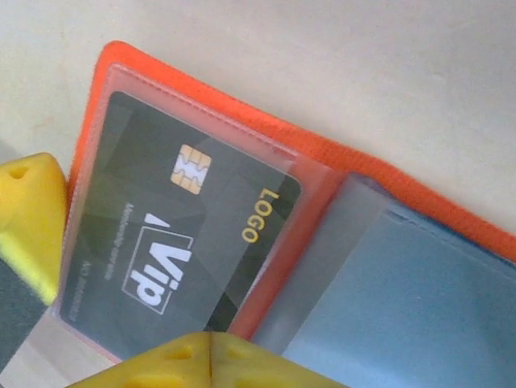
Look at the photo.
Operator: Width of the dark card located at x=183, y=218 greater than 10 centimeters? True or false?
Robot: false
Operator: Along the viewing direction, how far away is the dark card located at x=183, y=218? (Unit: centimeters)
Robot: That's 11.1 centimeters.
